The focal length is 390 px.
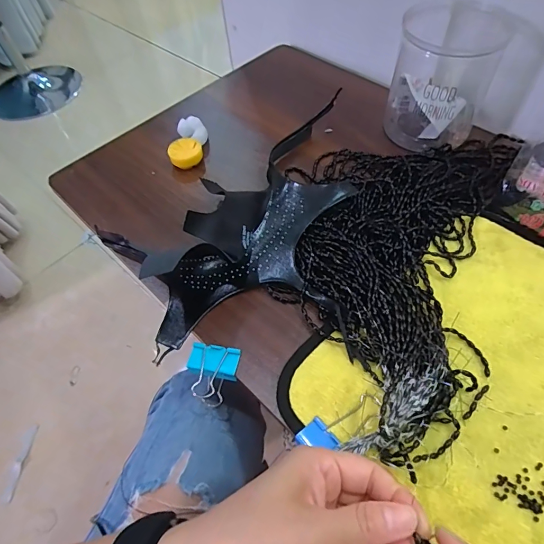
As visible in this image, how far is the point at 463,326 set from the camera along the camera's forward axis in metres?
0.31

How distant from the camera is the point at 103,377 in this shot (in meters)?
0.92

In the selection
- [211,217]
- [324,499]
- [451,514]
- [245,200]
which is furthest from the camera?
[245,200]

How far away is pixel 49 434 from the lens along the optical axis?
83.6 centimetres

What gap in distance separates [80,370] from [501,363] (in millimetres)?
904

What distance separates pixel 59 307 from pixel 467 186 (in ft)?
3.35

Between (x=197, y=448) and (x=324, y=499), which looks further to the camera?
(x=197, y=448)

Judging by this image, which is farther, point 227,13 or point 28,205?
point 28,205

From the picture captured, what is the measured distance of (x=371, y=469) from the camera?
0.733 ft

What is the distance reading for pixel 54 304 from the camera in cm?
104.3

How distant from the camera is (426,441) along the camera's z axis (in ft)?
0.86

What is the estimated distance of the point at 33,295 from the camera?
1.06 meters

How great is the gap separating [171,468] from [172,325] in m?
0.12

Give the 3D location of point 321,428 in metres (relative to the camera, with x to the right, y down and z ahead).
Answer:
(0.035, 0.112, 0.279)

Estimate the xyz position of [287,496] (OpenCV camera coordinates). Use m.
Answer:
(0.008, 0.117, 0.203)

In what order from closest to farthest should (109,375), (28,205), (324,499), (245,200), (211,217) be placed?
(324,499)
(211,217)
(245,200)
(109,375)
(28,205)

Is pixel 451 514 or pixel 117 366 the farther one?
pixel 117 366

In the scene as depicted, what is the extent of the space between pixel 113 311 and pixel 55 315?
0.17 meters

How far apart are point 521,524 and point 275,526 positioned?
0.16 meters

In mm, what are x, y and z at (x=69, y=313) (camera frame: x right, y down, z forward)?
(-533, 108, 1027)

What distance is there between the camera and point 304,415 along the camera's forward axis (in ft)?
0.93

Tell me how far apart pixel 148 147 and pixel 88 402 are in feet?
2.21

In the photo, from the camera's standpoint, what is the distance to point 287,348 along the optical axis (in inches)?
12.47
